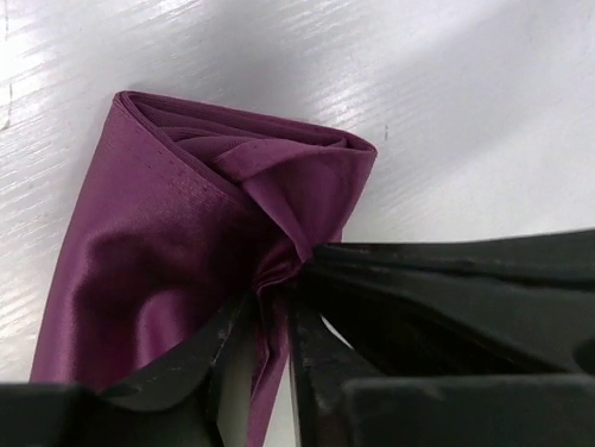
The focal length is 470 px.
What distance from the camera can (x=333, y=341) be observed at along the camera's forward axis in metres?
0.100

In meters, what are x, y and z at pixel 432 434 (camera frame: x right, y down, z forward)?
(0.009, 0.015, 0.032)

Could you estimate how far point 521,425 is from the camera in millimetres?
32

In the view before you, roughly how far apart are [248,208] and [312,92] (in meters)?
0.049

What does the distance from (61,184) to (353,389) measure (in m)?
0.122

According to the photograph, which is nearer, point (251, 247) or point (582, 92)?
point (251, 247)

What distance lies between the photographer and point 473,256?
0.310 ft

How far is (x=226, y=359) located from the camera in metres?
0.090

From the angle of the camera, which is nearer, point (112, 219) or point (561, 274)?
point (561, 274)

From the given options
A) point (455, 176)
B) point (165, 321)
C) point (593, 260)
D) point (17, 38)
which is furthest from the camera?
point (455, 176)

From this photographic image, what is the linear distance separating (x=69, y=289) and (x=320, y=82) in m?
0.098

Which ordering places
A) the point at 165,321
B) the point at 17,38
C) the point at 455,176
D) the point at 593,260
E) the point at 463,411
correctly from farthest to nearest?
the point at 455,176 > the point at 165,321 > the point at 17,38 > the point at 593,260 > the point at 463,411

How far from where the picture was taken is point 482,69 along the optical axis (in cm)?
17.3

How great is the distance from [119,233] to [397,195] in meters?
0.102

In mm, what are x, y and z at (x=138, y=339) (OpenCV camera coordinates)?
(-49, 35, 139)

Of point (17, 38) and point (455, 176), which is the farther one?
point (455, 176)

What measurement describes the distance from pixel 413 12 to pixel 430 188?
2.48 inches

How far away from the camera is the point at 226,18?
133mm

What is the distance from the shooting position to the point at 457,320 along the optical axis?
8.2 centimetres

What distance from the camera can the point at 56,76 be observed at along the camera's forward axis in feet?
0.399

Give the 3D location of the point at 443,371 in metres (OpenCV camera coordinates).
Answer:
(0.030, 0.031, 0.095)

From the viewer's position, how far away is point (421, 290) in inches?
3.69

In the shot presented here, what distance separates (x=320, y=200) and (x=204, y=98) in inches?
1.81
